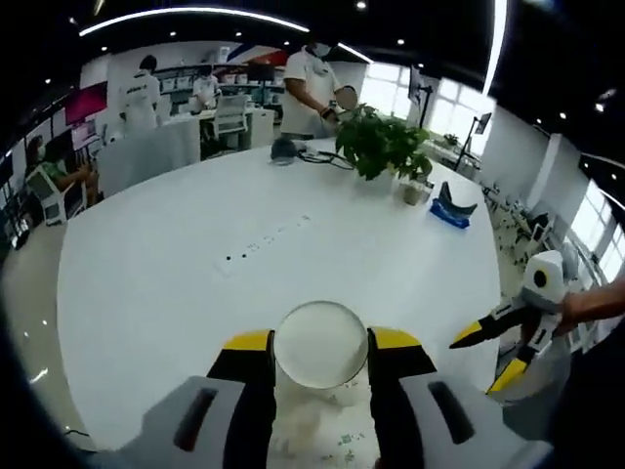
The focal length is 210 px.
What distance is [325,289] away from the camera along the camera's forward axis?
0.381 meters

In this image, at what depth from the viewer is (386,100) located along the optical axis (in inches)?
177.86

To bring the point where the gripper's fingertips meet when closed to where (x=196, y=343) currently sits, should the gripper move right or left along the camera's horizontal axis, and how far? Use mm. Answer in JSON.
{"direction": "left", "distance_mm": 185}

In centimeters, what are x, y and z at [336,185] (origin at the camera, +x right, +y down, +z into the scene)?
(7.1, -18.4, 75.2)

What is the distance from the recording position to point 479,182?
146.08 inches

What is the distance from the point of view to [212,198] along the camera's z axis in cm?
56.1

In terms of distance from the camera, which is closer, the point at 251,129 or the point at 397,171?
the point at 397,171

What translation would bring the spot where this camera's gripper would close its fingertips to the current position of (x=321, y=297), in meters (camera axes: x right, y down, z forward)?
(0.011, 0.064, 0.242)

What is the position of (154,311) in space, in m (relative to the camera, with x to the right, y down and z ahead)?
(-0.289, 0.136, 0.264)

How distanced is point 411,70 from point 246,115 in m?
2.269

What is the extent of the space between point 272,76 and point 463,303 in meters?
4.222

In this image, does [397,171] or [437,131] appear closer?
[397,171]

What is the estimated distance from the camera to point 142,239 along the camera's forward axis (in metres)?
0.378

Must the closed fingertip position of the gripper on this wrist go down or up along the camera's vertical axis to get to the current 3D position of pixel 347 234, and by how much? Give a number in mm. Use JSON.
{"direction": "up", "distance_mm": 52}

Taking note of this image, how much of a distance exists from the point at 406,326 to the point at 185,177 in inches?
33.04

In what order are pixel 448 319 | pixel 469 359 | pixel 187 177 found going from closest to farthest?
pixel 469 359 → pixel 448 319 → pixel 187 177

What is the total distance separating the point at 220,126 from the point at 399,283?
2.766 metres

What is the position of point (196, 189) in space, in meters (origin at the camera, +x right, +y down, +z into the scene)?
(-0.403, -0.152, 0.595)

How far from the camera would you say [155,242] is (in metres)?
0.384

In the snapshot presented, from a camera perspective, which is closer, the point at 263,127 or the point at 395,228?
the point at 395,228

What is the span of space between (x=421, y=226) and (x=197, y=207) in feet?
2.290

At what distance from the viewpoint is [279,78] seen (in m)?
4.172

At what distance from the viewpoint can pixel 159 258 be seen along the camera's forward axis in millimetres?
354

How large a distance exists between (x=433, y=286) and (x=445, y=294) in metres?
0.039

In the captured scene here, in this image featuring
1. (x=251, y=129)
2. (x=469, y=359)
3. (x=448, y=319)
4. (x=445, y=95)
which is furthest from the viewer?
(x=445, y=95)

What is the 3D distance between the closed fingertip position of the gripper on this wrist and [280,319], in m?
0.221

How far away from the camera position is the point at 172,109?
2.948 m
